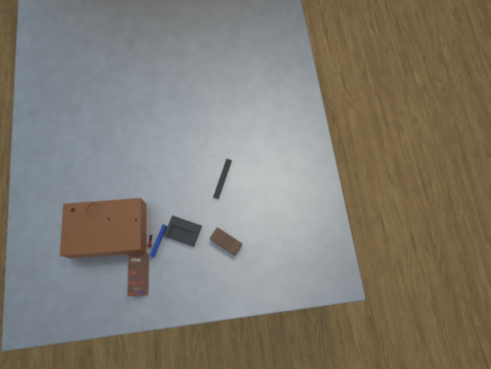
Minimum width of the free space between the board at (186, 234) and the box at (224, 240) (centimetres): 3.6
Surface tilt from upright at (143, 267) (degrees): 51
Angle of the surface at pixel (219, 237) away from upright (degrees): 90
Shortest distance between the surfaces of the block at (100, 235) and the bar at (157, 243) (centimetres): 1.6
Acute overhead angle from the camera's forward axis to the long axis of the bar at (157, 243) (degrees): 21
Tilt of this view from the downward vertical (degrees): 17
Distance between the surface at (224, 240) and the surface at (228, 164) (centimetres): 23.0
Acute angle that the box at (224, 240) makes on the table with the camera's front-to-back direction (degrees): 54
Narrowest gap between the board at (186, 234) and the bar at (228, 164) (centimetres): 8.8
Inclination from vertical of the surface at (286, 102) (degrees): 90
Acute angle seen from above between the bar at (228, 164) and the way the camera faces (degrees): 20
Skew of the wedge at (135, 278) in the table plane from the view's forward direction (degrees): 1
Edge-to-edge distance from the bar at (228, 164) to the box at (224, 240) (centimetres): 8.5
